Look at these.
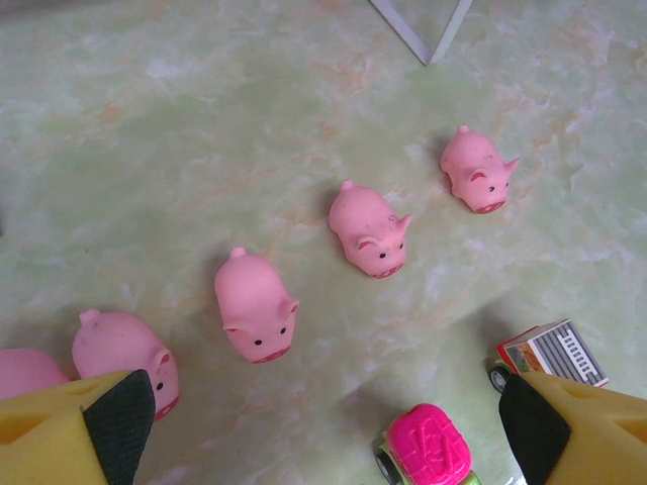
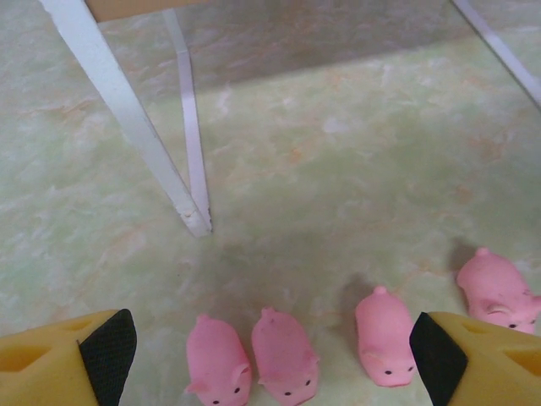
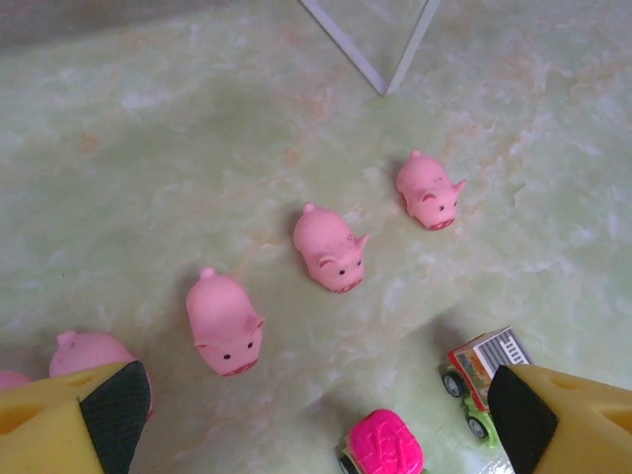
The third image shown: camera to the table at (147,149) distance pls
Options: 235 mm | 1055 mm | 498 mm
235 mm
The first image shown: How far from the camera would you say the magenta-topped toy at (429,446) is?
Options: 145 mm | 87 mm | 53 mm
145 mm
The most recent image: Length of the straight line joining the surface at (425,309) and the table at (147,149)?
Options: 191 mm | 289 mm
191 mm
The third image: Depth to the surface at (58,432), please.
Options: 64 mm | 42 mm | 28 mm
64 mm
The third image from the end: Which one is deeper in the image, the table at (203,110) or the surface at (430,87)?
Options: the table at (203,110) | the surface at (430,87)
the surface at (430,87)
